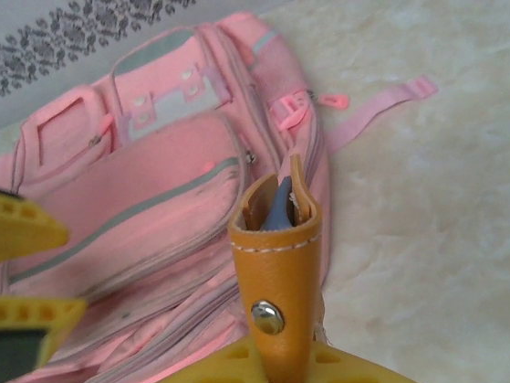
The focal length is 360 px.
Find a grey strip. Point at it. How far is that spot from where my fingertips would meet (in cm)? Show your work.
Where the fingertips would meet: pixel (277, 359), depth ~ 9.3 cm
Grey strip: pixel (163, 196), depth ~ 28.4 cm
Forward = object depth - fingertip depth = 28.4 - 9.3 = 19.1 cm
Right of the fingertips ~ -8.9 cm
Down from the fingertips ~ -5.6 cm
Total distance = sqrt(forward**2 + right**2 + down**2) = sqrt(19.1**2 + (-8.9)**2 + (-5.6)**2) = 21.8 cm
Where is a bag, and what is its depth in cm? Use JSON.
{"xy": [143, 159], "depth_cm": 32.0}
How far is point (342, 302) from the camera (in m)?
0.263
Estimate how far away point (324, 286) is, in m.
0.275
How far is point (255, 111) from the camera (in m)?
0.331
